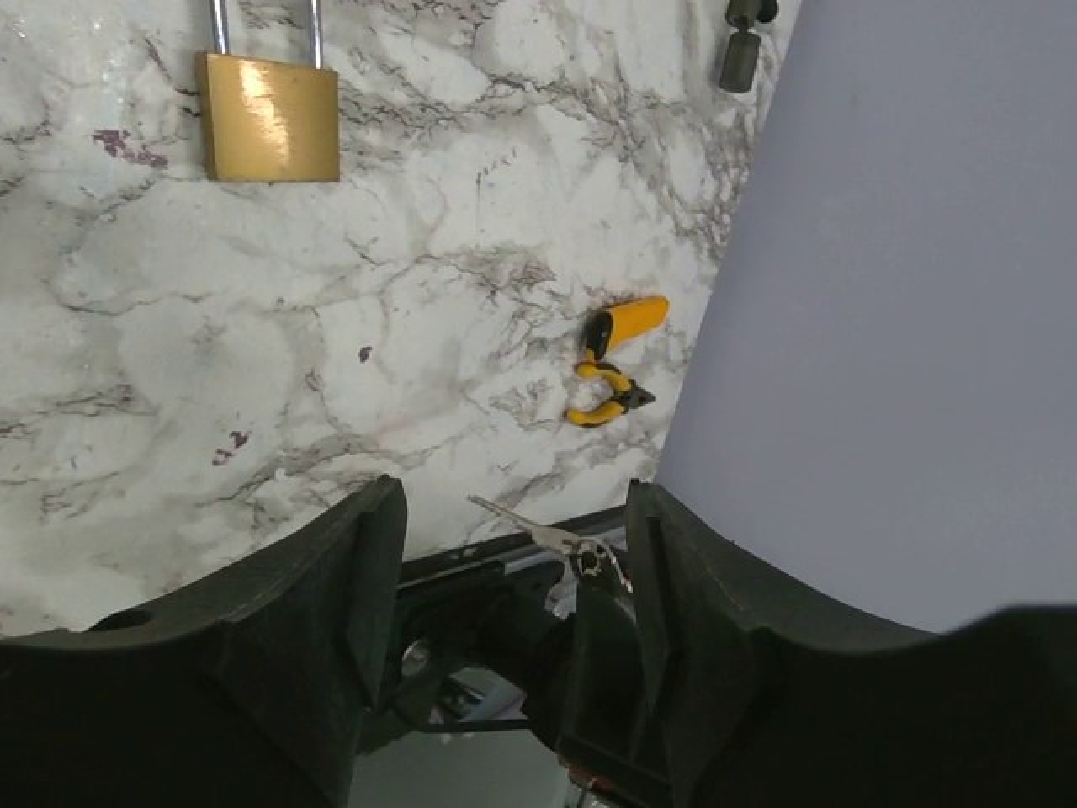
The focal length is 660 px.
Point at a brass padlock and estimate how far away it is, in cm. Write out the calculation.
Pixel: (271, 113)
Endpoints: (201, 90), (337, 90)
Size in pixels = 337 - 201 = 136 px
True size ≈ 5.5 cm
Depth = focal length × true size / size in pixels = 660 × 5.5 / 136 = 26.7 cm
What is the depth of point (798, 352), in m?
0.693
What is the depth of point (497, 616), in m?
0.518
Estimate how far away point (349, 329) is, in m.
0.344
